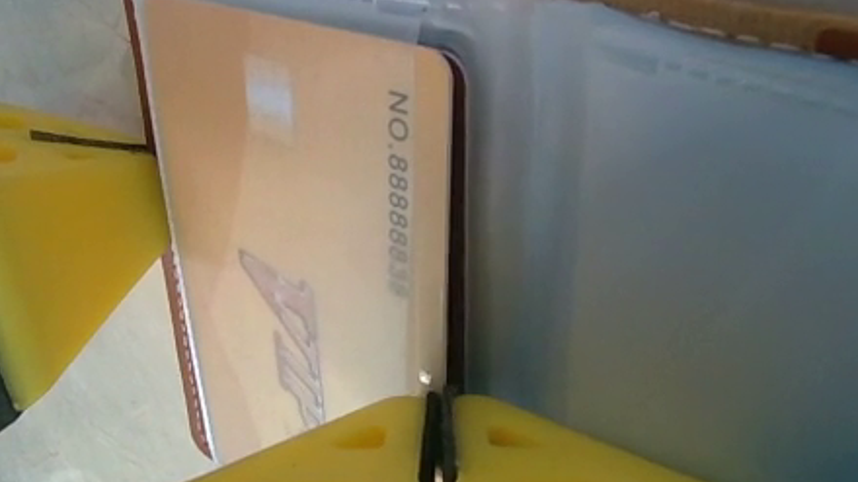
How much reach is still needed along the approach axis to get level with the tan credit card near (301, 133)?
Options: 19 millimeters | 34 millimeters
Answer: 19 millimeters
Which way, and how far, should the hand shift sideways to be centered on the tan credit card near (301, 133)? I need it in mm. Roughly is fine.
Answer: 17 millimeters left
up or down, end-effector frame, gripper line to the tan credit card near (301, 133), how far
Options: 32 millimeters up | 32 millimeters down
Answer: 32 millimeters up
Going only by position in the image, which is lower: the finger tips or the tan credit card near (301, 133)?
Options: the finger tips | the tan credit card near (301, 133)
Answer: the finger tips
